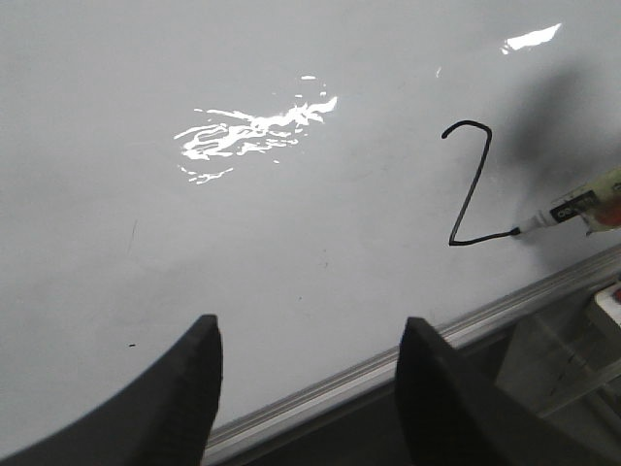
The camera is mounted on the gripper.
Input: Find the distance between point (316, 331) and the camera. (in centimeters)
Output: 29.6
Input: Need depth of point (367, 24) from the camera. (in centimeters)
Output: 28.0
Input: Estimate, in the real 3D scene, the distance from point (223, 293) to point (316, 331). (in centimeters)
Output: 6.4
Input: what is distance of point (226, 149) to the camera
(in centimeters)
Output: 26.5
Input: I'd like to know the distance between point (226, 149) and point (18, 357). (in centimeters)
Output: 15.1
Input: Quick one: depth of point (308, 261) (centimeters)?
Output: 28.8
